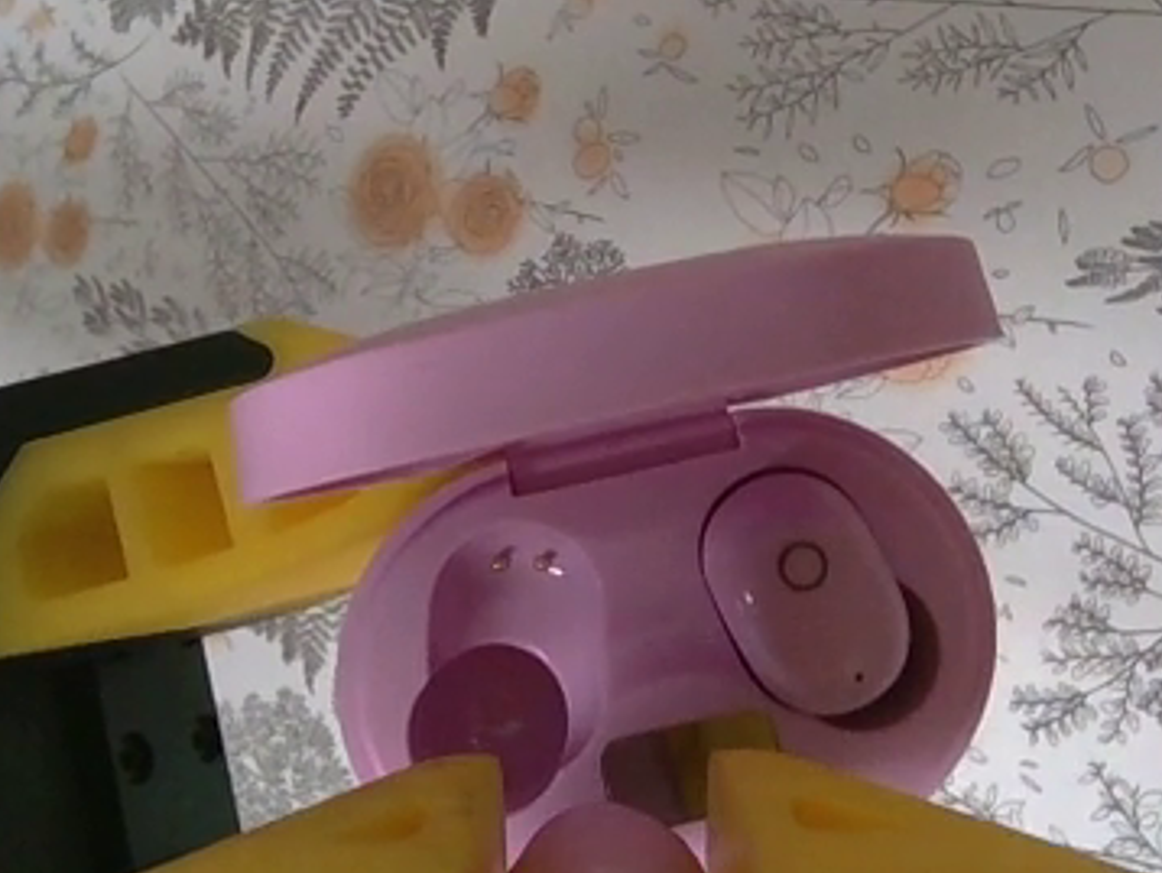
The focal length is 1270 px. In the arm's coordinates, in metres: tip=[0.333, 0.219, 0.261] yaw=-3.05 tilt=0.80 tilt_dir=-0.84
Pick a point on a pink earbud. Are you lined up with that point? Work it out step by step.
Pink earbud: at (809, 595)
Where the gripper would land if lowered vertically: (606, 809)
Error right in the picture ≈ 0.007 m
Error up in the picture ≈ 0.014 m
Picture right, in the arm's axes = (cos(yaw), sin(yaw)) = (cos(-3.05), sin(-3.05)) = (-0.996, -0.091)
Picture up, in the arm's axes = (-sin(yaw), cos(yaw)) = (0.091, -0.996)
Move = error right · picture right + error up · picture up = 0.007 · (-0.996, -0.091) + 0.014 · (0.091, -0.996) = (-0.006, -0.015) m
Goal = tip + move = (0.333, 0.219) + (-0.006, -0.015) = (0.327, 0.204) m
Length of the move = √((-0.006)² + (-0.015)²) = 0.016 m
Lined up (within 0.02 m)? 0.016 < 0.02, so yes
